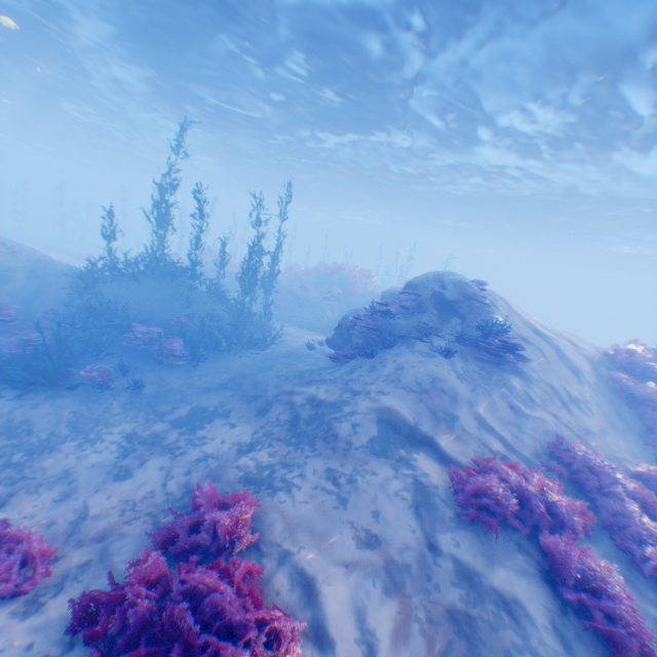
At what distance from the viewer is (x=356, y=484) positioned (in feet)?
20.3

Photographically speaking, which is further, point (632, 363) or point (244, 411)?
point (632, 363)

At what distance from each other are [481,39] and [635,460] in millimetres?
13682

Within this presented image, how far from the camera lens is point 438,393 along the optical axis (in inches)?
325

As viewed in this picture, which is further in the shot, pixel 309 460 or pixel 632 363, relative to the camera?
pixel 632 363

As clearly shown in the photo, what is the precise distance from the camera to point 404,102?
1627cm

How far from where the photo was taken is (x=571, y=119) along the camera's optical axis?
48.8ft

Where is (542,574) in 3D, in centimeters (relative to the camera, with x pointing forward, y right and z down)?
(490, 319, 367)

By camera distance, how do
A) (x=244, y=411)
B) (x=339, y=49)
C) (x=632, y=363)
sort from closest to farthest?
1. (x=244, y=411)
2. (x=632, y=363)
3. (x=339, y=49)

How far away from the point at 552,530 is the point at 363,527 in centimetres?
319

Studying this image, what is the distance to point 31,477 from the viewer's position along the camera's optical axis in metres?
7.17

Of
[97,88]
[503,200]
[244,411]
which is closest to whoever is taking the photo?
[244,411]

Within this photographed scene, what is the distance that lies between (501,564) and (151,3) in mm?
20582

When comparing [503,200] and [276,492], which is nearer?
[276,492]

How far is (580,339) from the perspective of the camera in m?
11.7

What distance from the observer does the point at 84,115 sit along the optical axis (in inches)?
1154

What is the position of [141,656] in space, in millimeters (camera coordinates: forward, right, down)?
(3529, -2013, 3524)

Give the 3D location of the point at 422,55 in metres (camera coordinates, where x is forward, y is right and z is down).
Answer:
(12.73, 3.64, -10.57)

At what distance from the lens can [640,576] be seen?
549 centimetres

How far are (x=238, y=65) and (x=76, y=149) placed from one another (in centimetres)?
4419

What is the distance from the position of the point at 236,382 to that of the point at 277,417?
2.90 meters

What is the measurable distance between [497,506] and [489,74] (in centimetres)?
1546

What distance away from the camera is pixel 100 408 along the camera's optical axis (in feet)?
30.5
